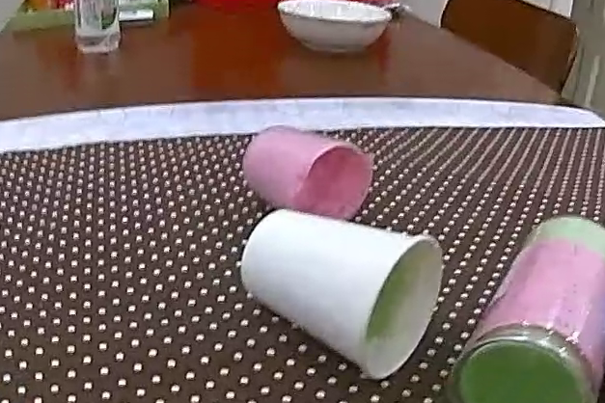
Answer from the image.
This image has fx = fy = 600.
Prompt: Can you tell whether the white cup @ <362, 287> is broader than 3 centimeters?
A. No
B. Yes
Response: B.

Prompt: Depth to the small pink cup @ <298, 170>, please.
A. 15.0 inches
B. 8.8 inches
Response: A.

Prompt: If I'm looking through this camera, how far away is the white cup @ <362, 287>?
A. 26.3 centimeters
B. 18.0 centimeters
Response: A.

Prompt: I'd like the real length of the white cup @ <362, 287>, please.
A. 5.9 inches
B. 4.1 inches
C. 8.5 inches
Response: B.

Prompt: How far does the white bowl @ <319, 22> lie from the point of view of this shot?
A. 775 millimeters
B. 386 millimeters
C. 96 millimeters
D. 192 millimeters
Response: A.

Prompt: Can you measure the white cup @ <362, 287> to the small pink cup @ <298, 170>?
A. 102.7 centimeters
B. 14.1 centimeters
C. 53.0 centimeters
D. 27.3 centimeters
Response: B.

